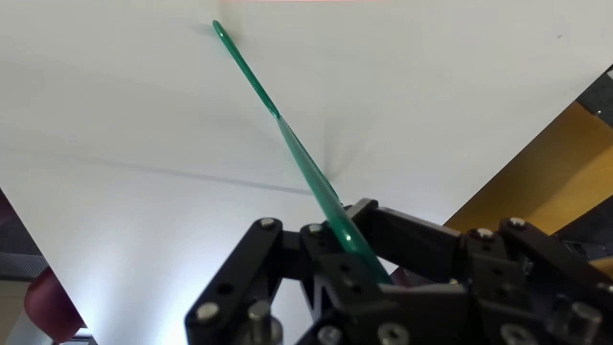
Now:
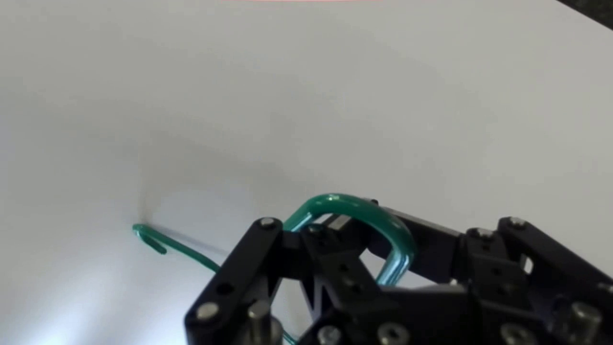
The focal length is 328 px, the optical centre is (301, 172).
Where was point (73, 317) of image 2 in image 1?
[121, 230]
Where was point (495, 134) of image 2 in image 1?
out of view
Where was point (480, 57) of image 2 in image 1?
out of view
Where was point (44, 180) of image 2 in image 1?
[74, 95]
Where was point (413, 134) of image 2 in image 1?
out of view
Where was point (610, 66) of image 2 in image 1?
out of view
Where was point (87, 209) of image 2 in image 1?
[115, 114]
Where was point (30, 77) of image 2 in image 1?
out of view
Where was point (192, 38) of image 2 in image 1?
out of view
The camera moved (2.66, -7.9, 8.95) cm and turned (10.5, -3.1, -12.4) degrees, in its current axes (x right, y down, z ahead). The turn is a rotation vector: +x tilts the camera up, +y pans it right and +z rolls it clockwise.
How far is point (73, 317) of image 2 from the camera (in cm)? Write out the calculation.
Match in image 1: (121, 230)
Lens distortion: small
Corrected for the turn = (121, 230) rotated by (-10.5, 3.1, 12.4) degrees = (122, 252)
Shift in y = 252 − 317 = -65 px
Pixels from centre = 252 − 172 = 80 px
Depth = (focal length × move down − pixels from centre × move ahead) / shift = (328 × (-7.9) − 80 × 8.95) / (-65) = (-2591.2 − 716) / (-65) = -3307.2 / (-65) = 50.9 cm
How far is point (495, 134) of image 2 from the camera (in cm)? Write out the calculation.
Match in image 1: out of view, so can't triangulate
Depth ≈ 22.9 cm
